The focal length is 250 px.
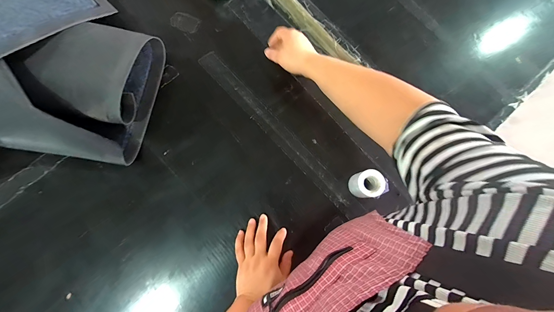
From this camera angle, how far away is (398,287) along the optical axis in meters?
0.237

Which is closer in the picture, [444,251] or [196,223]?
[444,251]

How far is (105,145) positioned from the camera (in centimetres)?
50.1

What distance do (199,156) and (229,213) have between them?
143 millimetres

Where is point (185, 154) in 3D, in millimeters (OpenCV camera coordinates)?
(-206, -3, 556)

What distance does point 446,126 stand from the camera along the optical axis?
0.323m

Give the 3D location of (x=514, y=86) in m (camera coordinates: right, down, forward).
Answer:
(0.588, -0.172, 0.614)

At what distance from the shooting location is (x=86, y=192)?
0.538m

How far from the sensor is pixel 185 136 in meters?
0.563

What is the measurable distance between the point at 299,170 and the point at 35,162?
586mm

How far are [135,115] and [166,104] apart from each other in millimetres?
71

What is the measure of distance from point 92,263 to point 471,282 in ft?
2.102

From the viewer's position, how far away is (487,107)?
0.594 metres

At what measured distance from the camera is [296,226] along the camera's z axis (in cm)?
53.8

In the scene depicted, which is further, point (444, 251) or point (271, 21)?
point (271, 21)

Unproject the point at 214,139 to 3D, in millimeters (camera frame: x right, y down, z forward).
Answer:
(-143, -39, 568)

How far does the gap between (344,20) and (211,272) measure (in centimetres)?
71.1

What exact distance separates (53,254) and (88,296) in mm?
115

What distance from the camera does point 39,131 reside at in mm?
480

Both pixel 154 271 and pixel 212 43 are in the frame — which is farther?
pixel 212 43

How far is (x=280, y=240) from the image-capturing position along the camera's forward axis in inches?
19.80
